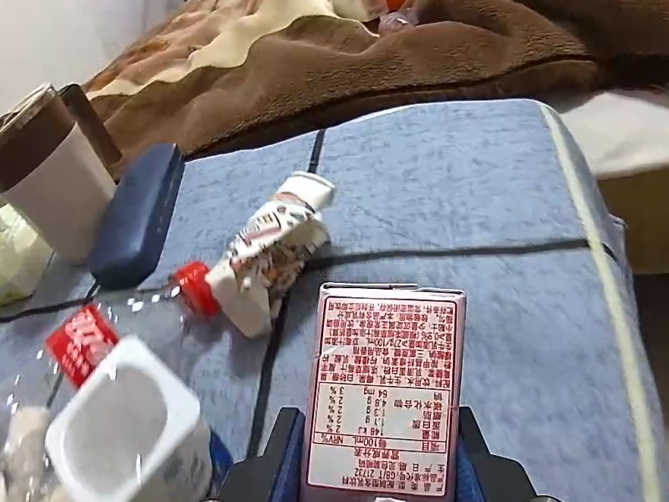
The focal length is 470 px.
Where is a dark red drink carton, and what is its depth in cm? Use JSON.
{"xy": [384, 403], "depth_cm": 10.6}
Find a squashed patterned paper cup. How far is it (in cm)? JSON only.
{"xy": [274, 251], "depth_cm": 21.5}
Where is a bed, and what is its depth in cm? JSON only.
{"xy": [532, 8], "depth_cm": 43.6}
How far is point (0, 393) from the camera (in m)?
0.268
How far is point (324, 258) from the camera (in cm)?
24.3
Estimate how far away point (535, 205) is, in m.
0.228
